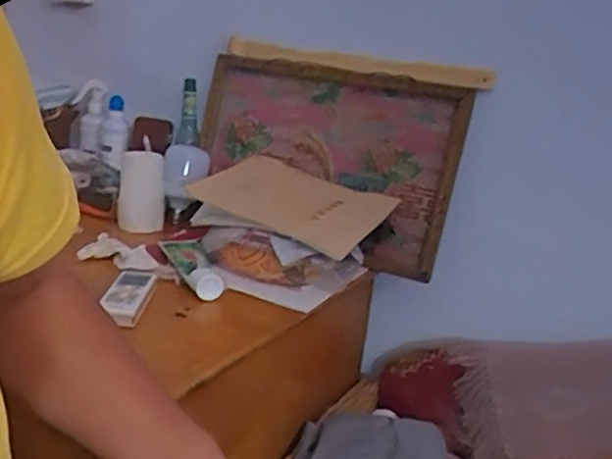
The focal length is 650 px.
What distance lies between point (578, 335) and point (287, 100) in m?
0.562

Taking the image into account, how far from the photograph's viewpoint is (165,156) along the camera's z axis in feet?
3.345

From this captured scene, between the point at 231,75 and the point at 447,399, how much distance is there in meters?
0.608

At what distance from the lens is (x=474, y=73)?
90.2cm

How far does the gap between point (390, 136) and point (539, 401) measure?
429mm

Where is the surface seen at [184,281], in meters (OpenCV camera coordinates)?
(-0.150, 0.065, 0.804)

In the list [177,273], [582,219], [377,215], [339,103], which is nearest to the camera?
[582,219]

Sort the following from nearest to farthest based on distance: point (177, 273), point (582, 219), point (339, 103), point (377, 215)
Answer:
point (582, 219) → point (177, 273) → point (377, 215) → point (339, 103)

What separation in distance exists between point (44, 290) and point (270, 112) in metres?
0.687

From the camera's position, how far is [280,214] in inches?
36.52

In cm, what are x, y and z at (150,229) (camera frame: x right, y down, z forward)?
(-24.2, -0.1, 100.9)

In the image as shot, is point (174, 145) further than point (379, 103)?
Yes

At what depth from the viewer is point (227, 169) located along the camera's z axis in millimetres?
1031

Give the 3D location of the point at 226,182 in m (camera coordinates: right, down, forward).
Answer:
(-0.123, -0.072, 1.000)

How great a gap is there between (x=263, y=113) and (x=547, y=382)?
0.596m

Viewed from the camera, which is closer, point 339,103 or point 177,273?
point 177,273

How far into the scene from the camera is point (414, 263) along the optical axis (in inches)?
36.65

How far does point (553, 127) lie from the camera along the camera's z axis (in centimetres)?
77.1

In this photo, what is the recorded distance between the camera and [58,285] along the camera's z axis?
0.423m

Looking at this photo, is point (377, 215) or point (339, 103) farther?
point (339, 103)

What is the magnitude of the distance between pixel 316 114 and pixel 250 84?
13.5 centimetres

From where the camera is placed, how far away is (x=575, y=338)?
3.023ft

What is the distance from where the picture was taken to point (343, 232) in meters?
0.875
